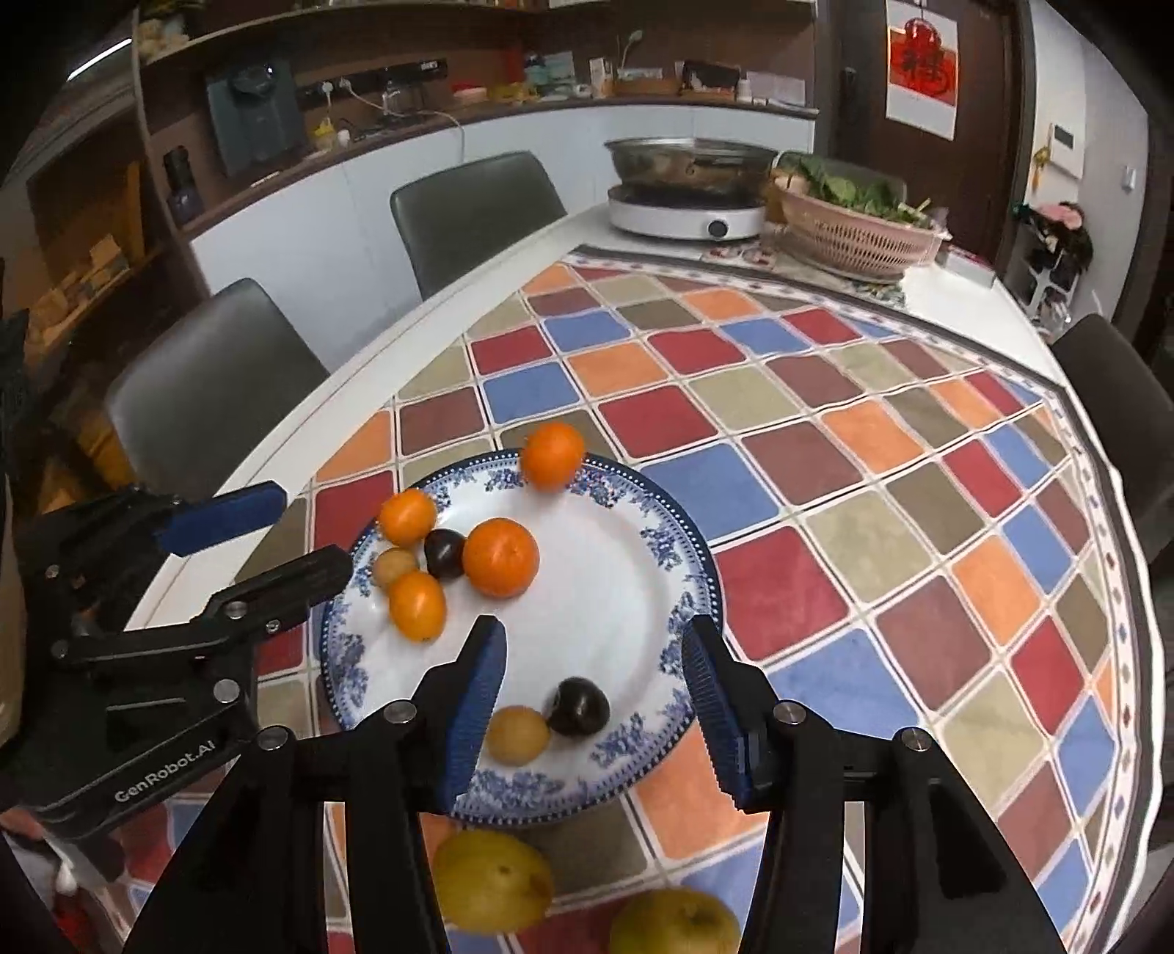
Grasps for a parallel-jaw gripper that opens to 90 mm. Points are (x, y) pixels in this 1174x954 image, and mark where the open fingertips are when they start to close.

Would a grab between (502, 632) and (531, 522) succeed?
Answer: Yes

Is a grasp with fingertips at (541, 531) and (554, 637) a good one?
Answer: No

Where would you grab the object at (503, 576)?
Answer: [[496, 634], [519, 518]]

